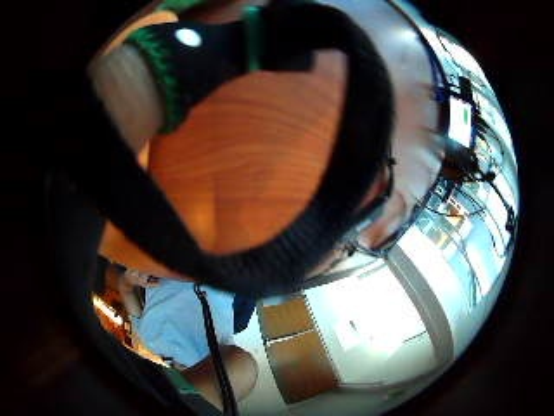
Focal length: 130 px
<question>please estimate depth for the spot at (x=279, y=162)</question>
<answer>about 10.8 cm</answer>
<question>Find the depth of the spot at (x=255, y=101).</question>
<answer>about 7.7 cm</answer>
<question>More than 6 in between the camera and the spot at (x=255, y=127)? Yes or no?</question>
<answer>no</answer>
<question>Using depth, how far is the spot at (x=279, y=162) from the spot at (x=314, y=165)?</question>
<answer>about 3.5 cm</answer>
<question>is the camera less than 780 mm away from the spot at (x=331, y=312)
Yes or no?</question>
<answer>no</answer>
